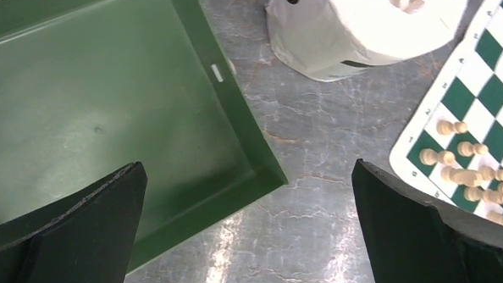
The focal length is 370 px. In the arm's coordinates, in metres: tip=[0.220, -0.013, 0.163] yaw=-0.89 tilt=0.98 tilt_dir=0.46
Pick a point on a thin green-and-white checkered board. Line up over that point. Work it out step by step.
Thin green-and-white checkered board: at (502, 89)
Spot straight below the gripper: (189, 159)
Error right in the picture ≈ 0.352 m
Error up in the picture ≈ 0.076 m
Picture right, in the arm's axes = (cos(yaw), sin(yaw)) = (cos(-0.89), sin(-0.89)) = (0.629, -0.777)
Picture up, in the arm's axes = (-sin(yaw), cos(yaw)) = (0.777, 0.629)
Move = error right × picture right + error up × picture up = 0.352 × (0.629, -0.777) + 0.076 × (0.777, 0.629) = (0.280, -0.226) m
Goal = tip + move = (0.220, -0.013) + (0.280, -0.226) = (0.500, -0.239) m
Distance to move = √(0.280² + (-0.226)²) = 0.360 m
Lined up already (within 0.02 m)? 0.360 ≥ 0.02, so no
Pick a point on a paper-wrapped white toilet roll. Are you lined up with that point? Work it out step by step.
Paper-wrapped white toilet roll: at (367, 2)
Spot straight below the gripper: (189, 159)
Error right in the picture ≈ 0.092 m
Error up in the picture ≈ 0.099 m
Picture right, in the arm's axes = (cos(yaw), sin(yaw)) = (cos(-0.89), sin(-0.89)) = (0.629, -0.777)
Picture up, in the arm's axes = (-sin(yaw), cos(yaw)) = (0.777, 0.629)
Move = error right × picture right + error up × picture up = 0.092 × (0.629, -0.777) + 0.099 × (0.777, 0.629) = (0.135, -0.009) m
Goal = tip + move = (0.220, -0.013) + (0.135, -0.009) = (0.355, -0.022) m
Distance to move = √(0.135² + (-0.009)²) = 0.135 m
Lined up (within 0.02 m)? 0.135 ≥ 0.02, so no
